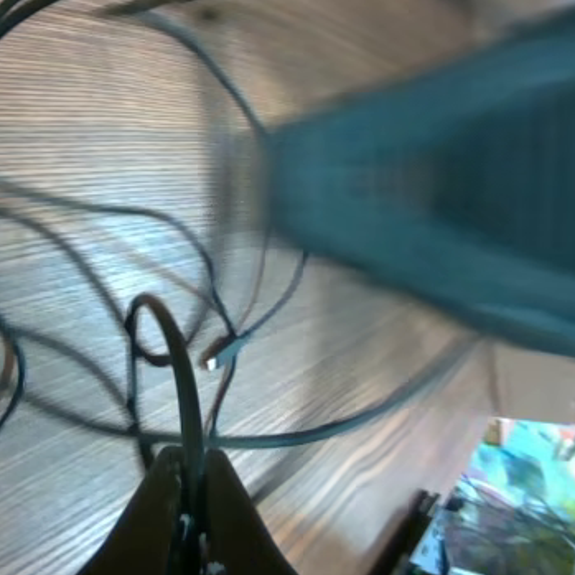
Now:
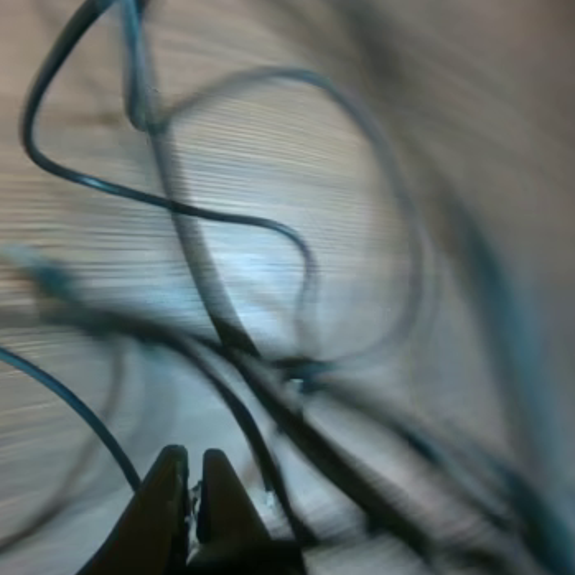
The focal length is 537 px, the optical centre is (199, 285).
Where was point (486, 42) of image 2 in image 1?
out of view
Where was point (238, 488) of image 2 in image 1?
on the gripper
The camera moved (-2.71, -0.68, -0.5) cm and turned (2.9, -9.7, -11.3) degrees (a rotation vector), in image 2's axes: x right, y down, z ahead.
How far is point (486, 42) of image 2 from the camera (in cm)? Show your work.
In image 1: out of view, so can't triangulate
Depth by eye: about 41.4 cm
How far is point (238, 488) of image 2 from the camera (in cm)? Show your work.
In image 1: it moves with the camera, so can't triangulate
Depth by eye: about 7.7 cm
